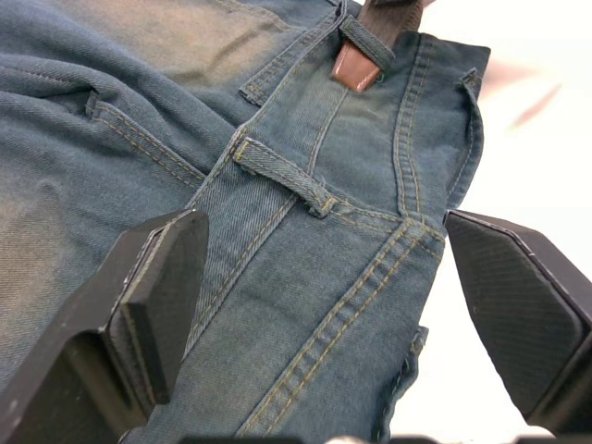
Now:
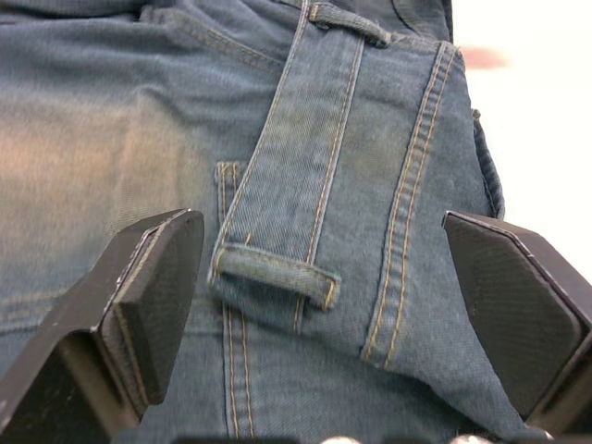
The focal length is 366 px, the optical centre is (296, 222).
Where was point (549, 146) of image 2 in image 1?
[523, 164]
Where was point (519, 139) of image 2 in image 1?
[495, 158]
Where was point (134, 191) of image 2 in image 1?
hidden
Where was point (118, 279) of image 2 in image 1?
on the gripper
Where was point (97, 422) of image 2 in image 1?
on the gripper
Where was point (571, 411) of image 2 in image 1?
on the gripper
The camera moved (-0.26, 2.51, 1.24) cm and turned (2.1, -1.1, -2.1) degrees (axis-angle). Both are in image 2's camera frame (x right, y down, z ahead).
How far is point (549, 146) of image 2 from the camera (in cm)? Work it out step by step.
In image 1: (523, 164)
Lens distortion: small
Corrected for the turn = (523, 164) rotated by (-2.1, 1.1, 2.1) degrees = (533, 186)
Shift in y = 186 - 146 = 40 px
Pixels from centre = 186 - 222 = -36 px
Depth = (focal length * move down - pixels from centre * move ahead) / shift = (366 * 2.51 - (-36) * 1.24) / 40 = (918.66 - (-44.64)) / 40 = 963.3 / 40 = 24.1 cm
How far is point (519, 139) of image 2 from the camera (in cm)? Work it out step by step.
In image 1: (495, 158)
Lens distortion: small
Corrected for the turn = (495, 158) rotated by (-2.1, 1.1, 2.1) degrees = (505, 179)
Shift in y = 179 - 139 = 40 px
Pixels from centre = 179 - 222 = -43 px
Depth = (focal length * move down - pixels from centre * move ahead) / shift = (366 * 2.51 - (-43) * 1.24) / 40 = (918.66 - (-53.32)) / 40 = 971.98 / 40 = 24.3 cm
